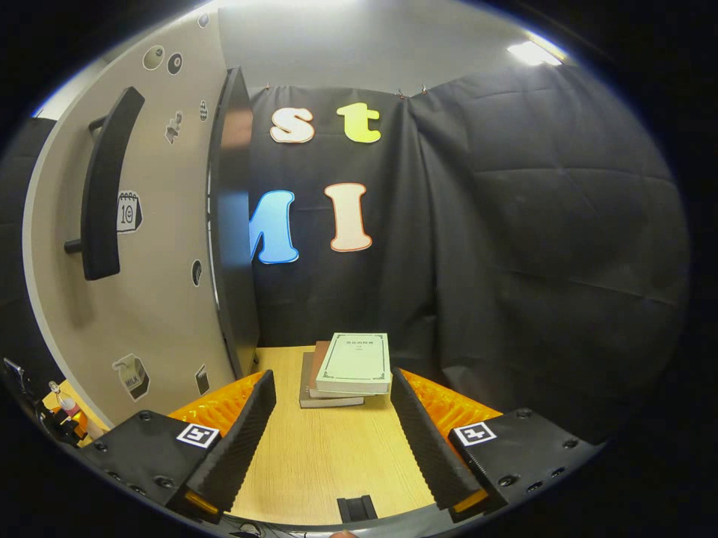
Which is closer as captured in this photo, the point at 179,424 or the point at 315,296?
the point at 179,424

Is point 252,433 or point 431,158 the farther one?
point 431,158

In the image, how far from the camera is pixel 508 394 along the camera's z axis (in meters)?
0.631

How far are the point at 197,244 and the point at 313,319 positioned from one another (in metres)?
0.627

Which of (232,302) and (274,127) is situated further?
(274,127)

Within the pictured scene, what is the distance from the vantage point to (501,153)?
0.599m

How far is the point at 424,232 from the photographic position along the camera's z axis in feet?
2.870

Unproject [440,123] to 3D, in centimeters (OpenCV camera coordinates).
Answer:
(34.9, -66.0, 75.6)

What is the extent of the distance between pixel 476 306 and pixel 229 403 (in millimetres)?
840

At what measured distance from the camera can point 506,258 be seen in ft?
2.188

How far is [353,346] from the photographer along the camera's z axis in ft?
2.141

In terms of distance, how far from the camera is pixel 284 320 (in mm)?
833

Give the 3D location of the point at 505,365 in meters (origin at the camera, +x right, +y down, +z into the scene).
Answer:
(0.530, 0.372, 0.664)

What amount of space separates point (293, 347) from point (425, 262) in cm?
61.8

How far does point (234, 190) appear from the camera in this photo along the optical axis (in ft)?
1.453

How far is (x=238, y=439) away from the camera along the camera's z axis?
0.206ft

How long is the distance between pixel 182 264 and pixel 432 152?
936mm

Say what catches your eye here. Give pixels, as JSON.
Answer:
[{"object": "dark bar handle", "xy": [102, 187]}]
